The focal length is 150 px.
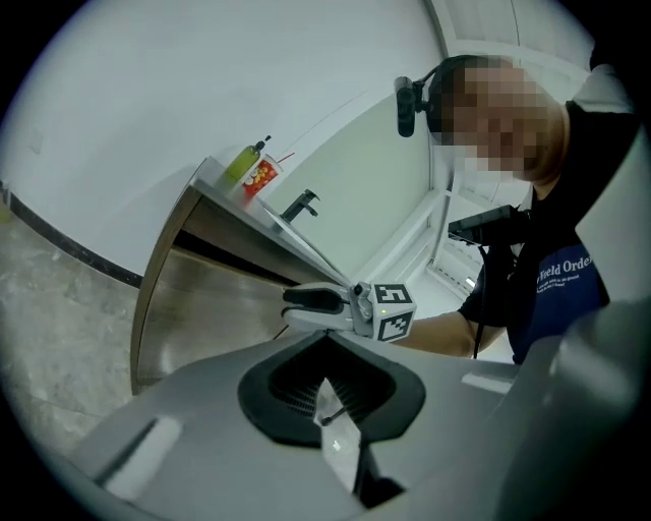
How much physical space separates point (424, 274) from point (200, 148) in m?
5.192

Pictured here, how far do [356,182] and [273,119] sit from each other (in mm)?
766

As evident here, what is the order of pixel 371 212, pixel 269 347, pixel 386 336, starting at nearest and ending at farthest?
1. pixel 269 347
2. pixel 386 336
3. pixel 371 212

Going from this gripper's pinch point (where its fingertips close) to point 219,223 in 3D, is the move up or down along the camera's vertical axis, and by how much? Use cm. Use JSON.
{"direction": "up", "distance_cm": 9.7}

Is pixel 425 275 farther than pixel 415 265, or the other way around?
pixel 425 275

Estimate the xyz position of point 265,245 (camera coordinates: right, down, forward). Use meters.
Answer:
(-0.086, -0.019, 0.222)

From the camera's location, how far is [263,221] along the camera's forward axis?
0.213 meters

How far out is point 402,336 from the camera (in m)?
0.204

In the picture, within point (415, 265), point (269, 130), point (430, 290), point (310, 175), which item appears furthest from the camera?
point (430, 290)

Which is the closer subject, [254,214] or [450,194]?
[254,214]

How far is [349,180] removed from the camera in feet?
3.442

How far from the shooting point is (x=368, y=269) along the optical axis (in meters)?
1.893

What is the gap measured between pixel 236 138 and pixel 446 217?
10.245 ft

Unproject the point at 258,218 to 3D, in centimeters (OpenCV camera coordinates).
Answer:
(-8.9, -5.6, 19.9)

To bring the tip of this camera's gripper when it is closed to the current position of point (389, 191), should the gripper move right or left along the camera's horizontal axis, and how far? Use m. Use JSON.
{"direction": "right", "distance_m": 0.636}

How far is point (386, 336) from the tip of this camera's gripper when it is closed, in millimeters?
132

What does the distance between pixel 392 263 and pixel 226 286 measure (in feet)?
8.934

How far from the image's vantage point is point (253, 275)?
0.258 m

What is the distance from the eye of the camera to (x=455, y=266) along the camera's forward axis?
3.260 metres

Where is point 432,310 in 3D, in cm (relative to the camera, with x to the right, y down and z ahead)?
(302.0, 144.9, 362.1)

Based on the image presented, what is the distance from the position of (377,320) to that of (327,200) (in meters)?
0.997

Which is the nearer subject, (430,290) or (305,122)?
(305,122)

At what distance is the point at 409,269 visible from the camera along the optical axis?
3264mm

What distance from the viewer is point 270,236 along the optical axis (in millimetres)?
205

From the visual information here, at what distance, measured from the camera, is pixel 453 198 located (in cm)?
180.7

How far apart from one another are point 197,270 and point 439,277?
5.029 metres

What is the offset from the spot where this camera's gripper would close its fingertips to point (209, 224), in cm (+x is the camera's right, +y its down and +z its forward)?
(-14.6, -9.5, 4.8)
